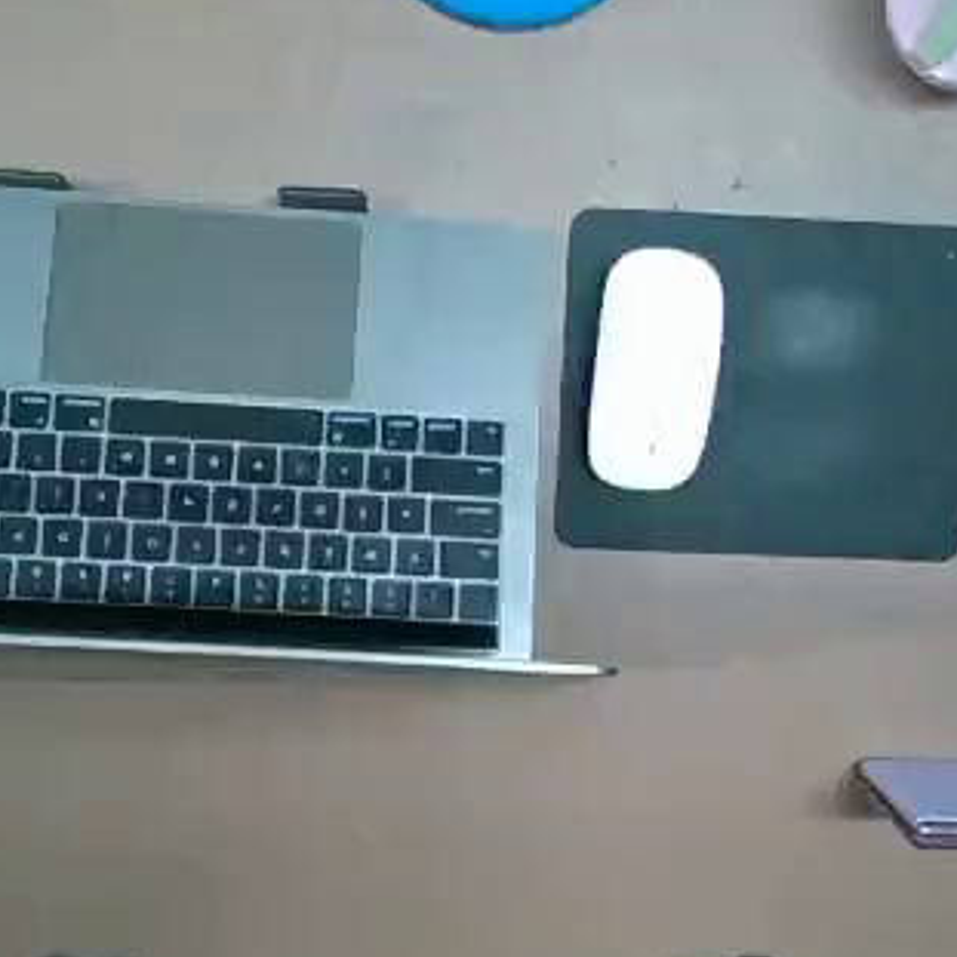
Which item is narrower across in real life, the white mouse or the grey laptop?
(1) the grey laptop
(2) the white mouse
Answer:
(2) the white mouse
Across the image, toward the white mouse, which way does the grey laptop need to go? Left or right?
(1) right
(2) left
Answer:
(1) right
